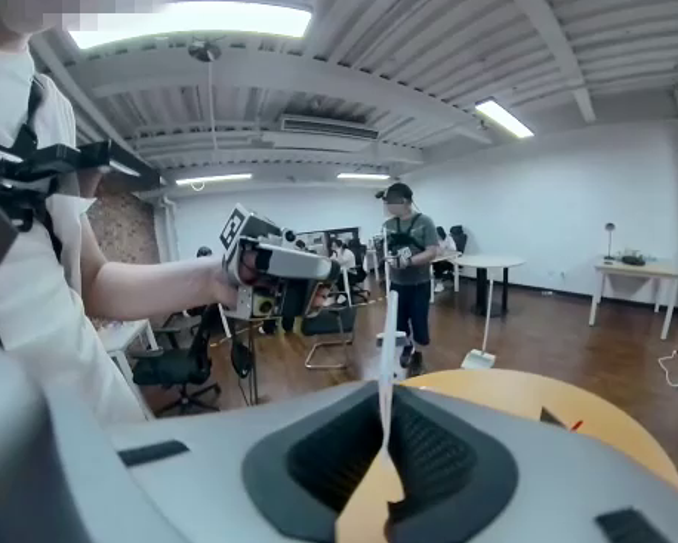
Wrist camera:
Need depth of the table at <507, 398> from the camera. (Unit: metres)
approx. 0.54 m
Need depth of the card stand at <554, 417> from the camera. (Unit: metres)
approx. 0.28 m
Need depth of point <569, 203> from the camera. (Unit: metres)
approx. 2.12 m
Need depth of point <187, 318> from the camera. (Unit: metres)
approx. 4.25 m
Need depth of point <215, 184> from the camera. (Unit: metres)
approx. 4.34 m
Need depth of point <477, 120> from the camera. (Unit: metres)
approx. 2.70 m
